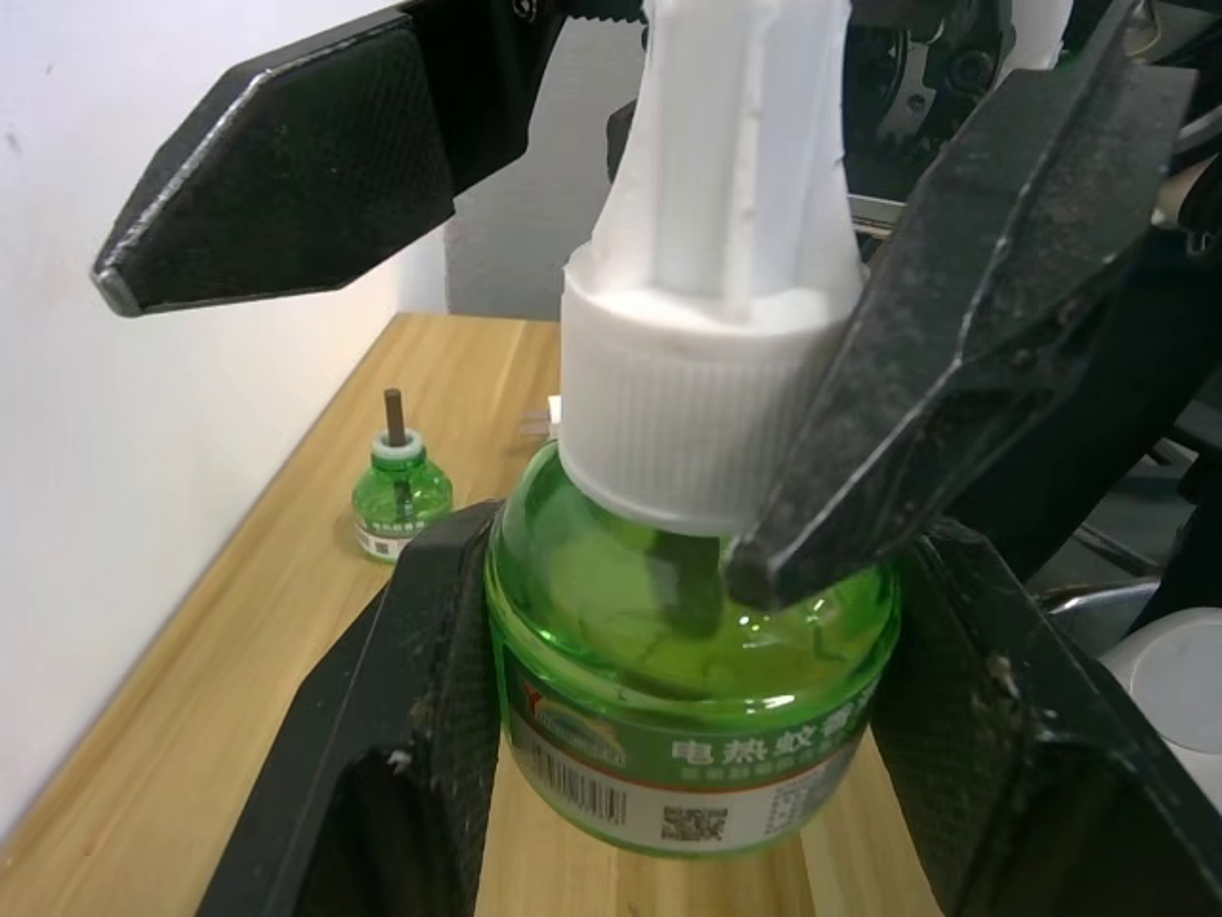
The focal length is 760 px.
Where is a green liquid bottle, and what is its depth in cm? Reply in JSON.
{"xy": [688, 650], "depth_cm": 6.2}
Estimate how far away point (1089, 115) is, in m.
0.061
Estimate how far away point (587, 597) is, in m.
0.065
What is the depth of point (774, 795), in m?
0.069
